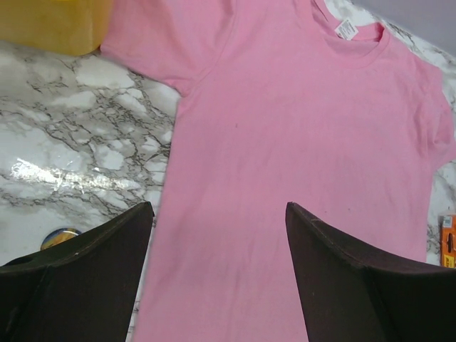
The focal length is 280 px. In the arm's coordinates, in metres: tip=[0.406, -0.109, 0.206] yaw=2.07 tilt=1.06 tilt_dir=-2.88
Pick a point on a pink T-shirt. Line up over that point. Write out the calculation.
Pink T-shirt: at (315, 119)
Going straight down, the gripper lands at: (160, 210)
Gap right in the picture: about 0.223 m
Gap up in the picture: about 0.136 m
Picture right, in the arm's axes = (cos(yaw), sin(yaw)) = (cos(2.07), sin(2.07)) = (-0.479, 0.878)
Picture up, in the arm's axes = (-sin(yaw), cos(yaw)) = (-0.878, -0.479)
Move = gap right * picture right + gap up * picture up = 0.223 * (-0.479, 0.878) + 0.136 * (-0.878, -0.479) = (-0.226, 0.131) m
Goal = tip + move = (0.406, -0.109) + (-0.226, 0.131) = (0.180, 0.022) m
Distance to move = sqrt((-0.226)^2 + 0.131^2) = 0.261 m
Lined up to begin with (within 0.02 m)? 0.261 >= 0.02, so no
